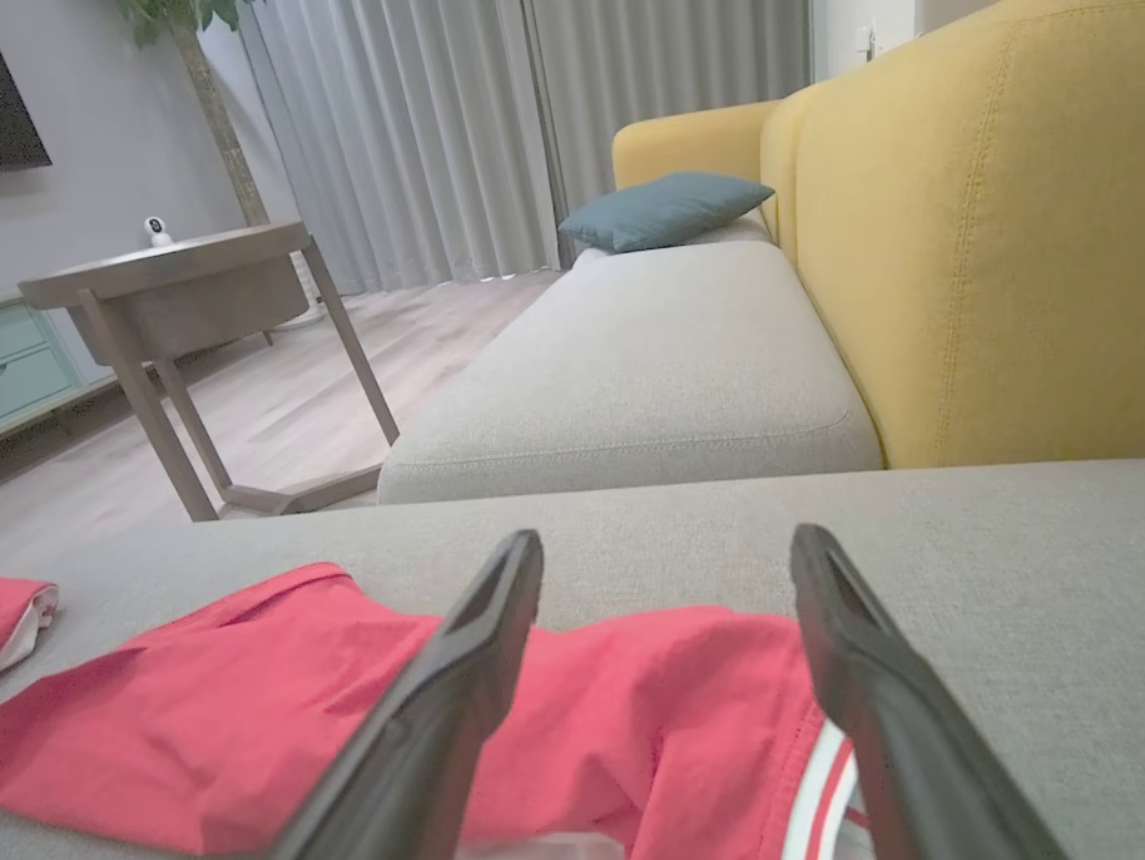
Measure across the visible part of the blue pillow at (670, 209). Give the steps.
Real span ≈ 53.4 cm
Edge pixels: (575, 239), (757, 183)
Span in pixels = √((757 − 575)² + (239 − 183)²) = 190 px
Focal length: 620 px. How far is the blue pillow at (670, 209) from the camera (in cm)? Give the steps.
Depth = focal length × real span ÷ span in pixels = 620 × 53.4 ÷ 190 = 174.3 cm
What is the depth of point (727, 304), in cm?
96.2
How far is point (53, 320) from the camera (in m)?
1.958
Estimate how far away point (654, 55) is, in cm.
317.2
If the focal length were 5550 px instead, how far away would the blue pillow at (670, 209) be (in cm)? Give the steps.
Depth = focal length × real span ÷ span in pixels = 5550 × 53.4 ÷ 190 = 1559.8 cm
